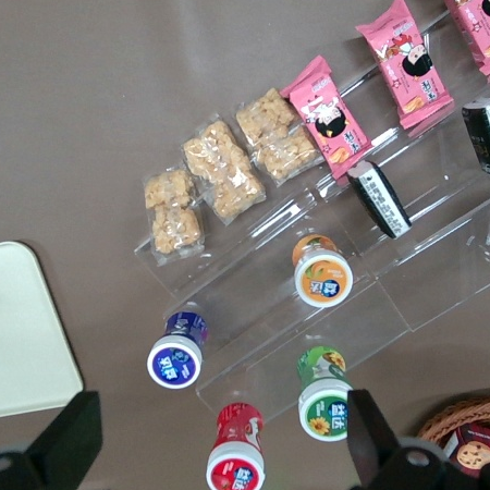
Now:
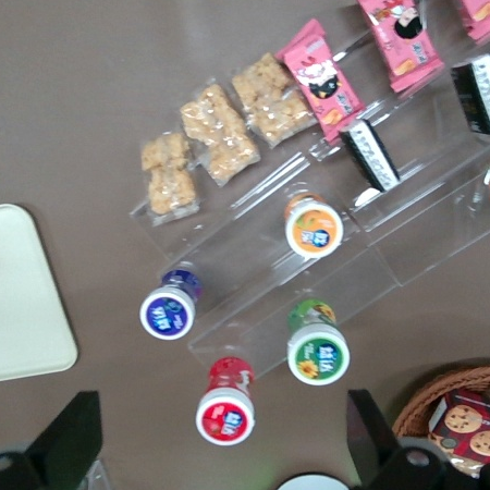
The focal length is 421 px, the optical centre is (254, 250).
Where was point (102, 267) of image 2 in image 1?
[107, 302]
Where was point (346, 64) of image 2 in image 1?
[352, 98]
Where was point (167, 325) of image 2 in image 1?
[174, 374]
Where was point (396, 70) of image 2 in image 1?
[405, 107]
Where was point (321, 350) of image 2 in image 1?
[333, 407]
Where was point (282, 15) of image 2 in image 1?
[286, 49]
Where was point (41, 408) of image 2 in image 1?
hidden
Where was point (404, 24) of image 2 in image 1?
[412, 61]
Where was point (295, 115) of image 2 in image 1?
[302, 154]
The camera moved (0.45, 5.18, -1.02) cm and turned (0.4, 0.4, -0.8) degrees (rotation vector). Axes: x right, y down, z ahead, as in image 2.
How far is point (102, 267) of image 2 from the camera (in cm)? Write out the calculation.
In image 1: (107, 302)
Lens distortion: small
Without the rotation = (107, 302) rotated by (-0.4, -0.4, 0.8) degrees = (103, 303)
Parallax in y = 303 - 267 = 36 px
Pixels from centre = 303 - 250 = 53 px
Depth = (focal length * move down - pixels from centre * move ahead) / parallax = (421 * 5.18 - 53 * (-1.02)) / 36 = (2180.78 - (-54.06)) / 36 = 2234.84 / 36 = 62.1 cm
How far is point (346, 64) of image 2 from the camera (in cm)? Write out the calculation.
In image 1: (352, 98)
Lens distortion: small
Without the rotation = (352, 98) rotated by (-0.4, -0.4, 0.8) degrees = (351, 103)
Parallax in y = 103 - 64 = 39 px
Pixels from centre = 103 - 250 = -147 px
Depth = (focal length * move down - pixels from centre * move ahead) / parallax = (421 * 5.18 - (-147) * (-1.02)) / 39 = (2180.78 - 149.94) / 39 = 2030.84 / 39 = 52.1 cm
